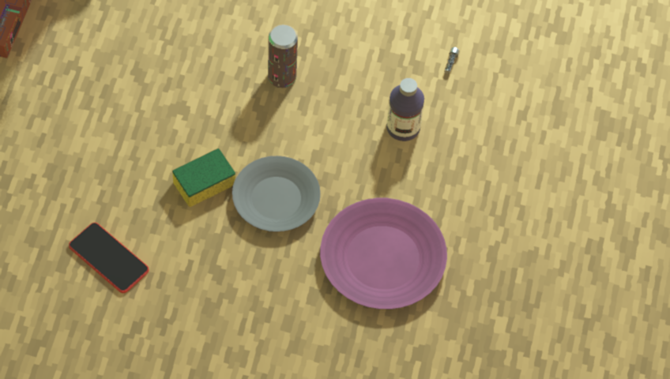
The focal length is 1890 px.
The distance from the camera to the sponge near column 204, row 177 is 10.9 ft.
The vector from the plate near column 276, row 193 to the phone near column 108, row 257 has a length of 1.0 ft.
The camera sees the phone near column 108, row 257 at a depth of 10.7 ft.
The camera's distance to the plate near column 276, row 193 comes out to 11.0 ft.
